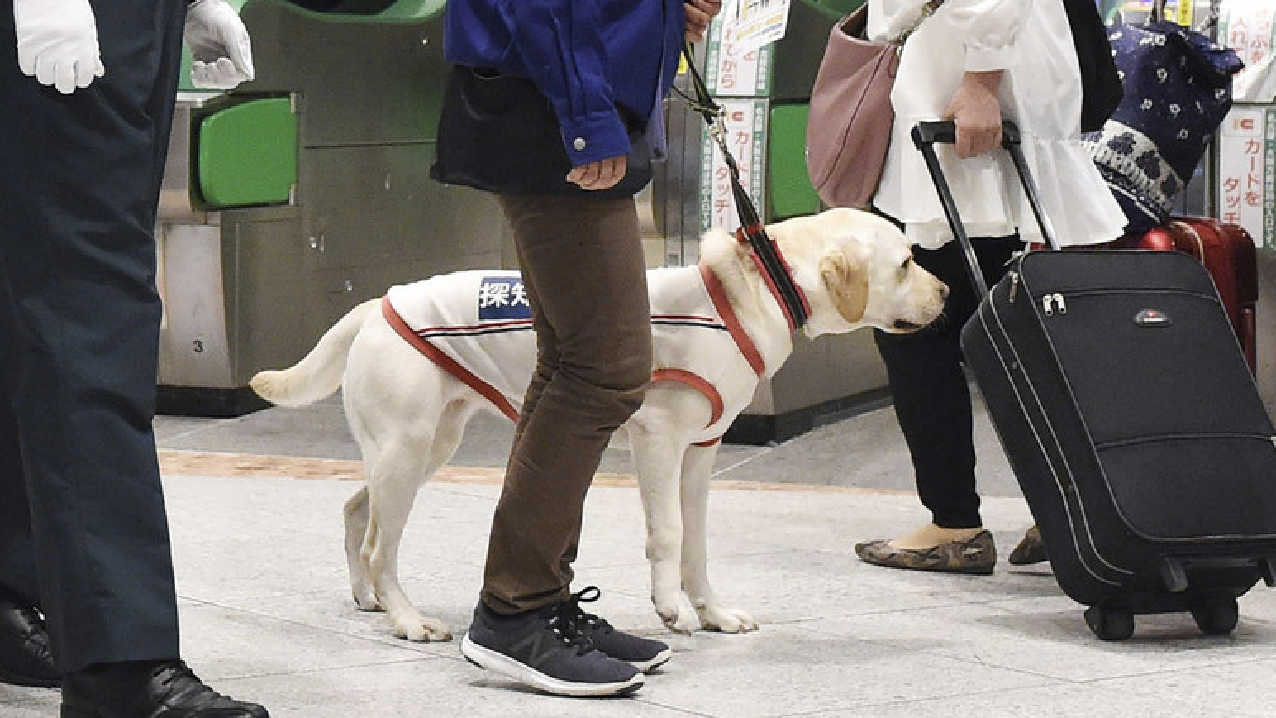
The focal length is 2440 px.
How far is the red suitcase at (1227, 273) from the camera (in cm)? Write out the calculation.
Edge pixels: (1138, 240), (1257, 372)
Real span: about 38.8 cm
Apparent span = sqrt((1257 - 1138)^2 + (372 - 240)^2) = 178 px
Distance from the camera = focal length * real span / apparent span = 2440 * 38.8 / 178 = 531.9 cm
